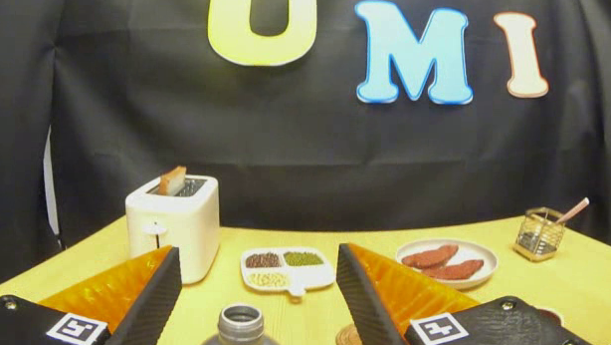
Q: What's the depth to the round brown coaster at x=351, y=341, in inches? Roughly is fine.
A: 14 inches from the camera.
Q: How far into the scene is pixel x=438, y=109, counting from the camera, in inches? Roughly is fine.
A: 31 inches, roughly.
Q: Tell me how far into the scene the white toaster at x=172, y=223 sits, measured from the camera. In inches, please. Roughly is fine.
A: It's 16 inches away.
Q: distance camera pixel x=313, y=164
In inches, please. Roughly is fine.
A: 30 inches, roughly.
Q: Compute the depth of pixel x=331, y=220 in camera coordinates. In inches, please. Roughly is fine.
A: It's 31 inches away.
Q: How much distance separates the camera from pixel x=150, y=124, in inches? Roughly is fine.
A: Depth: 28 inches.
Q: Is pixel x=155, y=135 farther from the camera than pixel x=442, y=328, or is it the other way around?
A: The farther one is pixel x=155, y=135.
